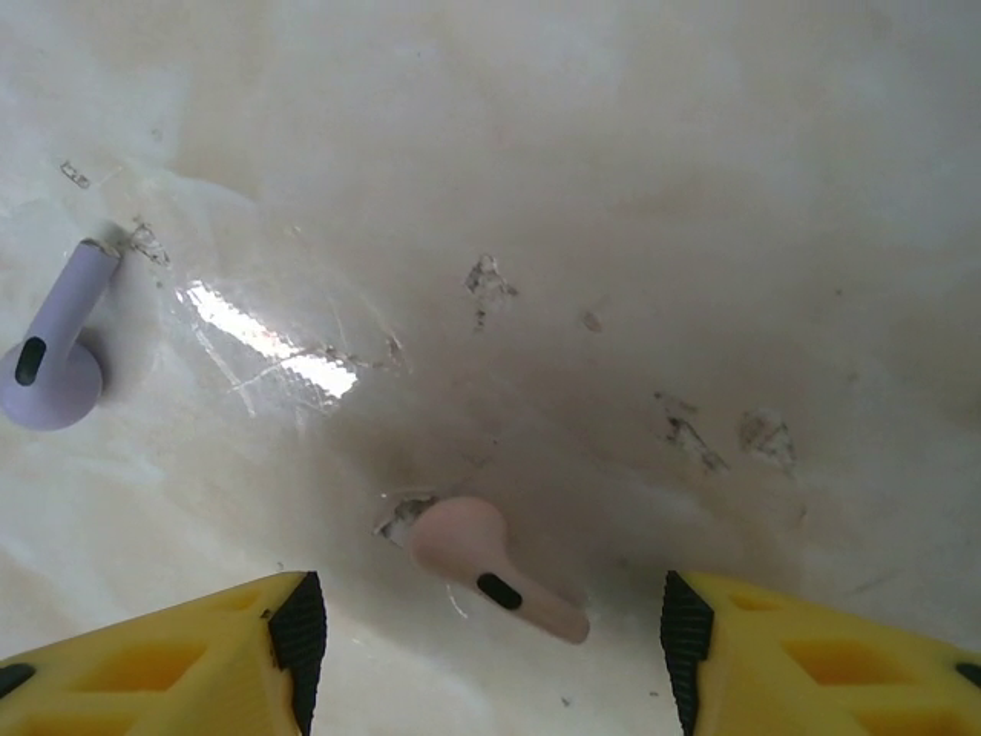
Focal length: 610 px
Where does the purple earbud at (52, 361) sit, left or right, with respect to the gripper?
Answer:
left
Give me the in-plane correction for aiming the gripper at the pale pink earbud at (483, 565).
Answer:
left by 2 mm, up by 9 mm
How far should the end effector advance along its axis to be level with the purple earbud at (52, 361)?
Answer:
about 15 mm
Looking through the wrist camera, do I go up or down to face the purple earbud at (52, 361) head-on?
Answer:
up
